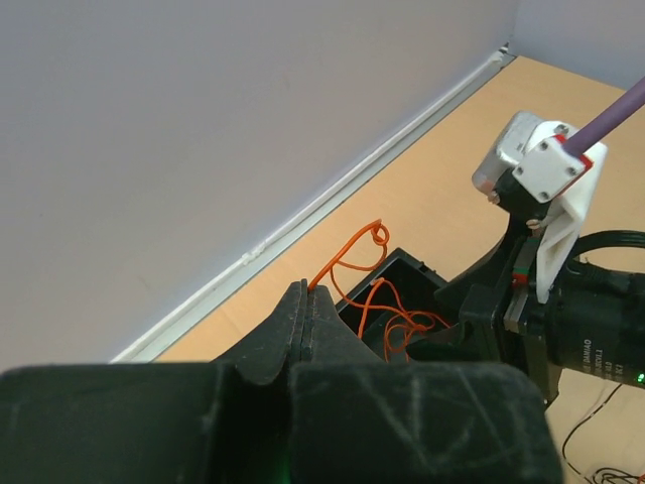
depth of pixel (x=183, y=401)

0.032 meters

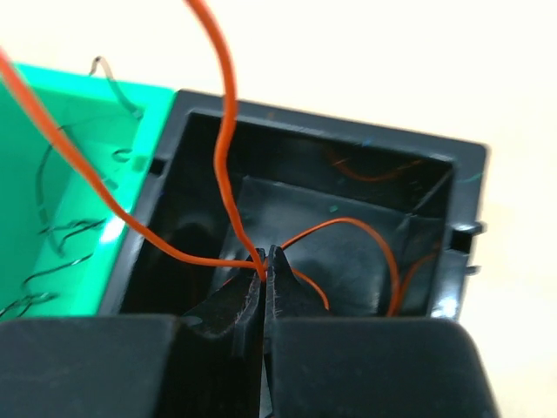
depth of pixel (x=352, y=144)

0.128 meters

